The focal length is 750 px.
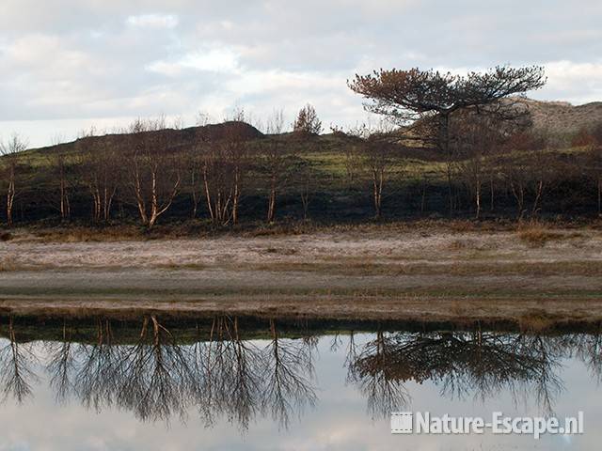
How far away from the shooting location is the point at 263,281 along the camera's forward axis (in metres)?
29.3

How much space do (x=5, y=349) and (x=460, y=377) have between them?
43.8 ft

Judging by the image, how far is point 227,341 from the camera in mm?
21500

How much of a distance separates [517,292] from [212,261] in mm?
12716

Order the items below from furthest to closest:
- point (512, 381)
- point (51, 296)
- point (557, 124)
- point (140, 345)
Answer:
point (557, 124)
point (51, 296)
point (140, 345)
point (512, 381)

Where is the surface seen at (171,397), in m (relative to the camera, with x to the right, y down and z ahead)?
(-2.86, 3.81, 16.47)

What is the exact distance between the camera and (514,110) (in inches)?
2163

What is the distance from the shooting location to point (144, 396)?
54.6 feet

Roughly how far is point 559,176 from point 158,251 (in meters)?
22.2

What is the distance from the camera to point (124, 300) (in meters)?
28.4

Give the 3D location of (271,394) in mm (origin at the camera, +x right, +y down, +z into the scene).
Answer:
(-664, 3786, 16719)

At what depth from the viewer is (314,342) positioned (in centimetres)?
2138

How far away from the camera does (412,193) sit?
4209 centimetres

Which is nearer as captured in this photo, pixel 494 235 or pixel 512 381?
pixel 512 381

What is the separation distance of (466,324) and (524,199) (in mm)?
19469

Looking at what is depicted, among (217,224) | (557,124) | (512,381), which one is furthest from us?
(557,124)

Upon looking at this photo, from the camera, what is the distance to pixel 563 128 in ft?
237

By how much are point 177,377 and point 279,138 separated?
102ft

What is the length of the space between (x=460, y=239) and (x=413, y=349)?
13782 millimetres

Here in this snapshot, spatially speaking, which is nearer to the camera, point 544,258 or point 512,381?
point 512,381

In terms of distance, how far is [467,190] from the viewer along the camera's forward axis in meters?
41.4

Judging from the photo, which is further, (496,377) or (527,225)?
(527,225)

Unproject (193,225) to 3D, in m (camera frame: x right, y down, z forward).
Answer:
(-5.53, -0.02, 38.28)
